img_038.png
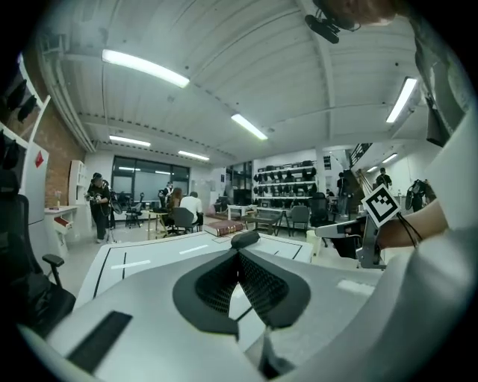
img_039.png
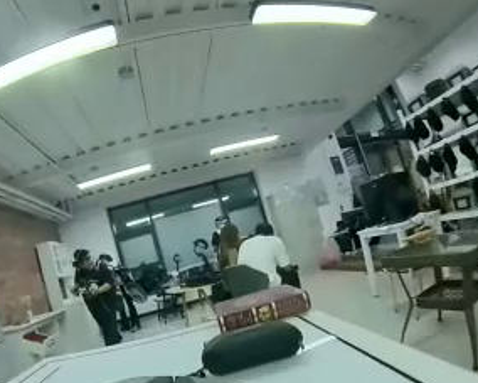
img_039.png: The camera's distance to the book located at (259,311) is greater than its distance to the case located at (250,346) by 0.2 m.
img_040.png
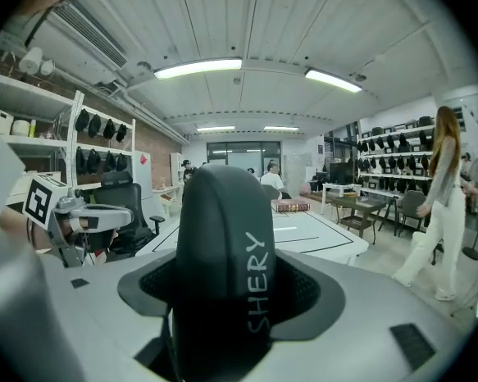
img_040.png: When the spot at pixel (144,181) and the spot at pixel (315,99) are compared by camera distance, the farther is the spot at pixel (315,99).
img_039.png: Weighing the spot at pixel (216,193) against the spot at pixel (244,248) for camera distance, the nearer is the spot at pixel (244,248).
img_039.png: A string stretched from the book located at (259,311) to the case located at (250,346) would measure 0.2 m.
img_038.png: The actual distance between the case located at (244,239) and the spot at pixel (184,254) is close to 0.3 m.
